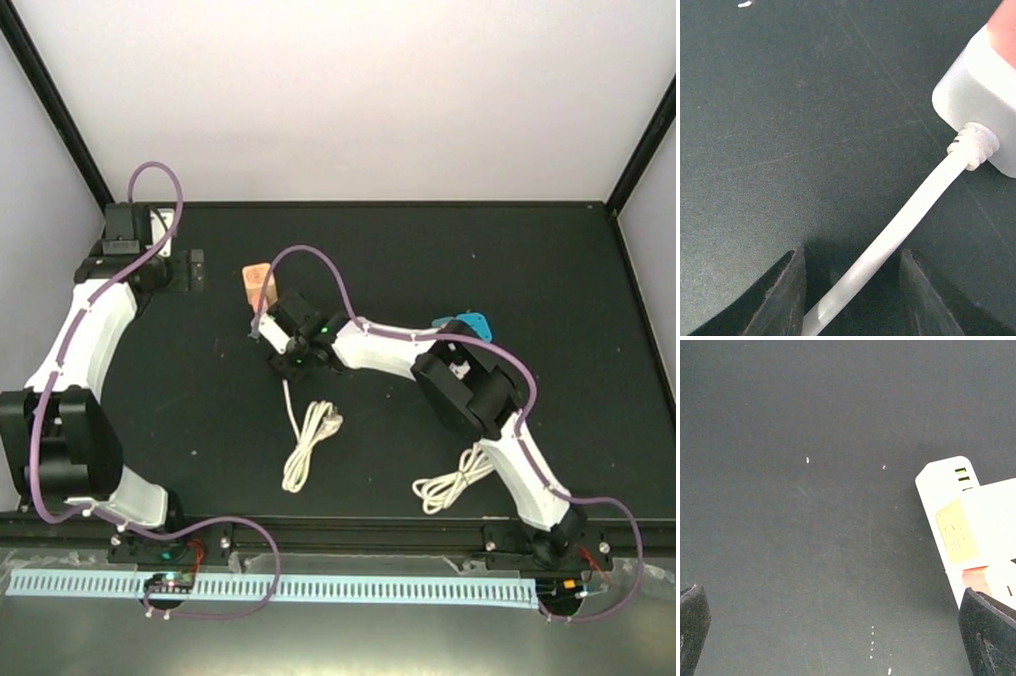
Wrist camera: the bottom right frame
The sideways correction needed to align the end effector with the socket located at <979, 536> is 104 mm right.
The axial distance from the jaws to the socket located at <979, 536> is 96 mm.
